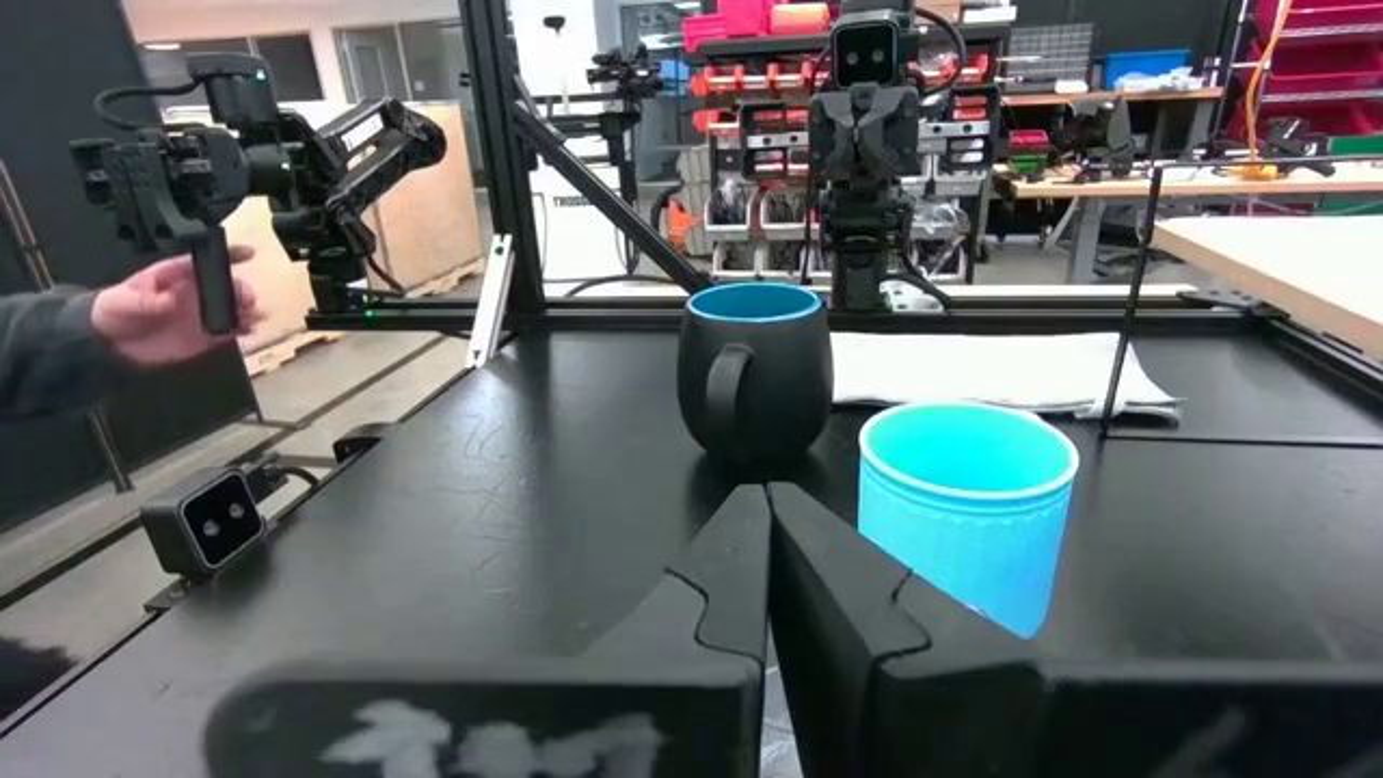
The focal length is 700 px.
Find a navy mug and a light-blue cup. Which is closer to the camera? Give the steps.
Navy mug: at (757, 374), depth ~ 42.2 cm
Light-blue cup: at (967, 465), depth ~ 33.0 cm
Compare the depths: 33.0 < 42.2
Closer: light-blue cup
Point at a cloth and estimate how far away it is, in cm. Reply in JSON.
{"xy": [1040, 374], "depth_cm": 56.6}
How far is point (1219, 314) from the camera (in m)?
0.658
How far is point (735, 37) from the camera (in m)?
2.247
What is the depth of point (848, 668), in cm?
6.5
